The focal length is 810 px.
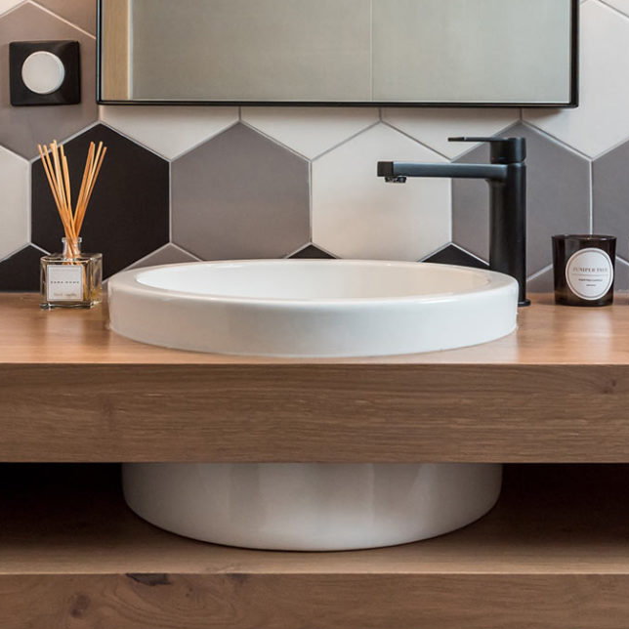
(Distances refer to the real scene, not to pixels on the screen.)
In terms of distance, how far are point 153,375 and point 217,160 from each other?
61 cm

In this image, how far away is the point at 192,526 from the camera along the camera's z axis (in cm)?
89

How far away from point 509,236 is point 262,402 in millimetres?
542

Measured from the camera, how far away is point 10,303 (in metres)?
1.19

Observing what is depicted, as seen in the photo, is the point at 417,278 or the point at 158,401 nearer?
the point at 158,401

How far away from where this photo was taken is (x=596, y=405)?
76 cm

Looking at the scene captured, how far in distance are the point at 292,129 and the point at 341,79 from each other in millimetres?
110

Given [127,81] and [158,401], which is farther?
[127,81]

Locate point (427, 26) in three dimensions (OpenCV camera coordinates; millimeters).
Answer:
(176, -450, 1251)

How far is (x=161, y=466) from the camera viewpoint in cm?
90

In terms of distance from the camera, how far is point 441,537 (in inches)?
35.1

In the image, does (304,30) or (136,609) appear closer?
(136,609)

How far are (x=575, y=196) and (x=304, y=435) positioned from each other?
74 cm

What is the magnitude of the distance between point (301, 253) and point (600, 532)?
2.08ft

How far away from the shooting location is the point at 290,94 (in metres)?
1.27

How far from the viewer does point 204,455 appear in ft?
2.54

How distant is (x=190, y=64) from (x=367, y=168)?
0.32 m

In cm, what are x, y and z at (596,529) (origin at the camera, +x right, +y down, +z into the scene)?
(32, 24, 92)

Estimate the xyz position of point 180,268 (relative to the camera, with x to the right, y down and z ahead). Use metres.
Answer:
(-0.18, -0.06, 1.12)

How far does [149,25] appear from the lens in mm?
1260

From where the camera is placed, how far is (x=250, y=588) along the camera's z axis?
2.64ft
